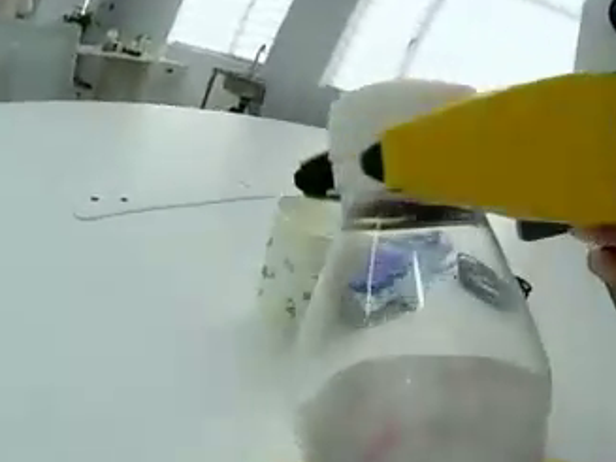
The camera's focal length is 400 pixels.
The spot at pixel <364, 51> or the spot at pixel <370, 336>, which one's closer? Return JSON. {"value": "spot at pixel <370, 336>"}
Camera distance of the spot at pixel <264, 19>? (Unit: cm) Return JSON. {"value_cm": 331}
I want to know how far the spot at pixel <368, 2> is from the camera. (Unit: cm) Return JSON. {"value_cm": 268}
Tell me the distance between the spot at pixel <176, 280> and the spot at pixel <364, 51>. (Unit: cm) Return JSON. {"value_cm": 284}
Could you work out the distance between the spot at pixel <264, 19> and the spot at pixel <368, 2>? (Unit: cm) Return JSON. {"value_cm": 107}
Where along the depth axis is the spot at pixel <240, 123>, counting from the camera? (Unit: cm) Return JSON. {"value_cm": 105}
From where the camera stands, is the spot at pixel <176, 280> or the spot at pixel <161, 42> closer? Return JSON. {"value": "spot at pixel <176, 280>"}
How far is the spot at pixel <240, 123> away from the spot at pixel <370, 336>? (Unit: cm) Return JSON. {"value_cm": 105}
